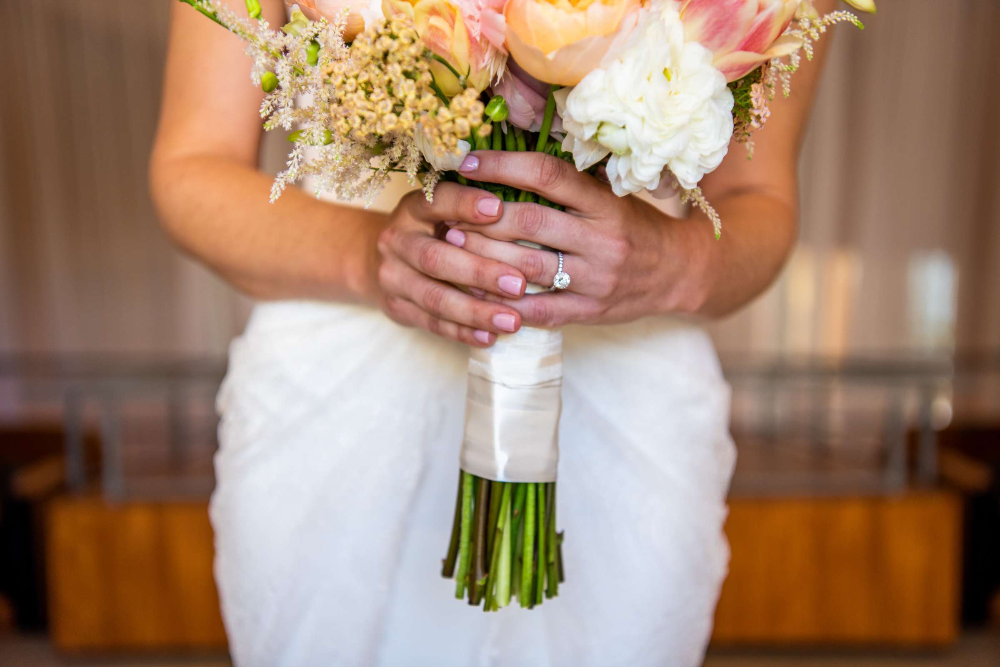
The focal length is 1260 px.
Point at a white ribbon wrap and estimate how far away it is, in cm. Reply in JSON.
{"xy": [515, 409], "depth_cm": 82.3}
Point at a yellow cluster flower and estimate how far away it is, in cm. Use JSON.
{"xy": [396, 93], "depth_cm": 69.3}
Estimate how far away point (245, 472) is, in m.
0.993
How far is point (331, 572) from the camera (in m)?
0.977
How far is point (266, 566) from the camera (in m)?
0.982
